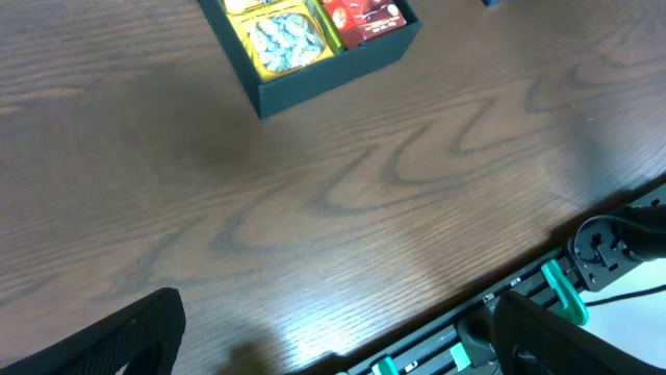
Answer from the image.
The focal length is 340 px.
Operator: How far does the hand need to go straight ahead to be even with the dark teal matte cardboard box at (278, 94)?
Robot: Along where the gripper points, the separation between its tips and the dark teal matte cardboard box at (278, 94) is 29.7 cm.
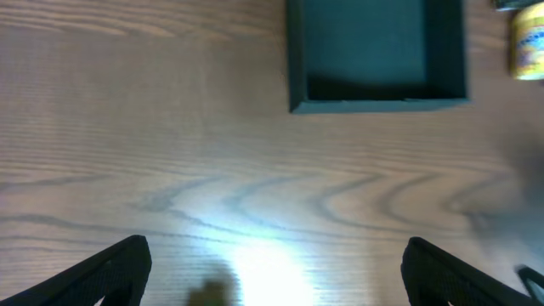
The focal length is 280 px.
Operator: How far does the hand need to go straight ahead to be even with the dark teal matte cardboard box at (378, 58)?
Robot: Along where the gripper points, the separation between its tips and the dark teal matte cardboard box at (378, 58) is 33.3 cm.
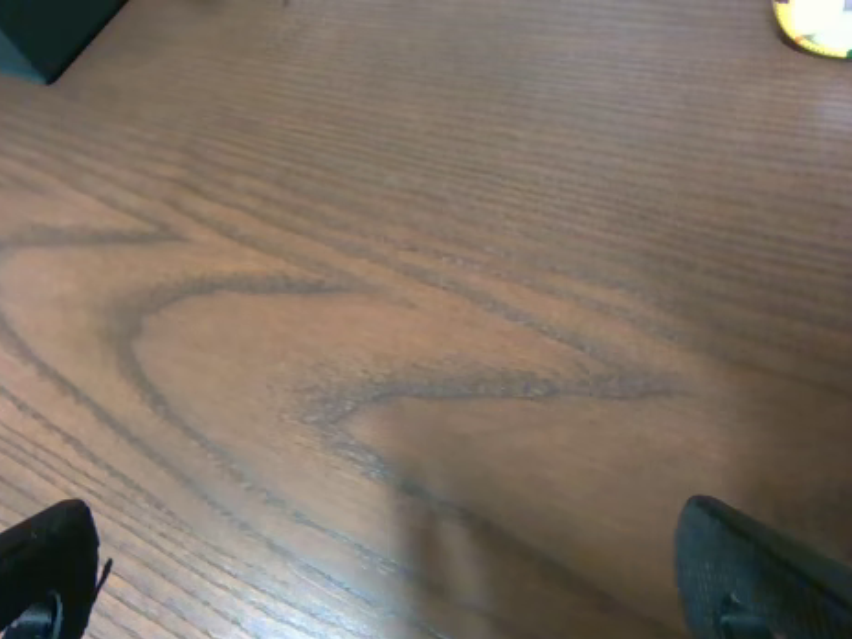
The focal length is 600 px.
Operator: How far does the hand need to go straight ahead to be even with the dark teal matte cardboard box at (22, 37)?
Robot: Along where the gripper points, the separation between its tips and the dark teal matte cardboard box at (22, 37) is 26.0 cm.
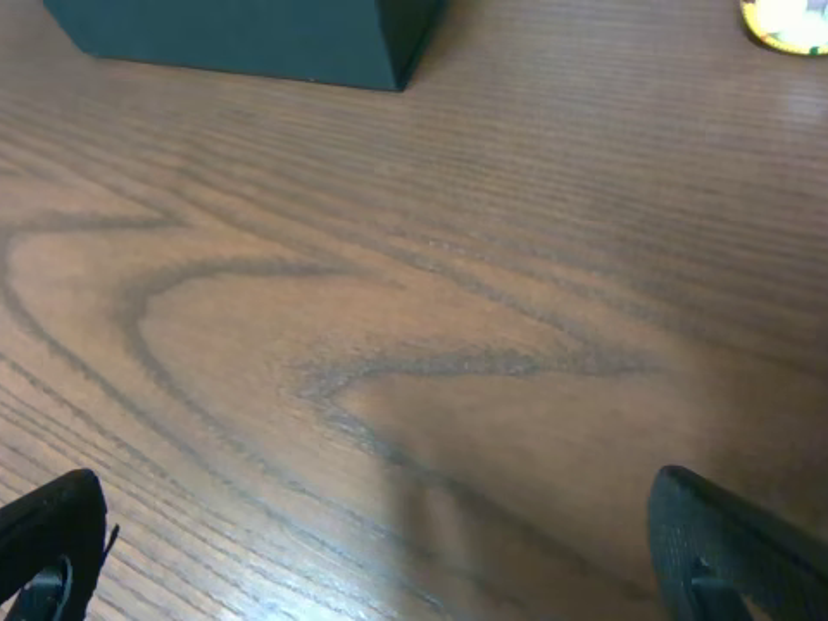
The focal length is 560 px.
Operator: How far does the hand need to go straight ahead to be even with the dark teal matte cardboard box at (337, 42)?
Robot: Along where the gripper points, the separation between its tips and the dark teal matte cardboard box at (337, 42) is 19.4 cm.
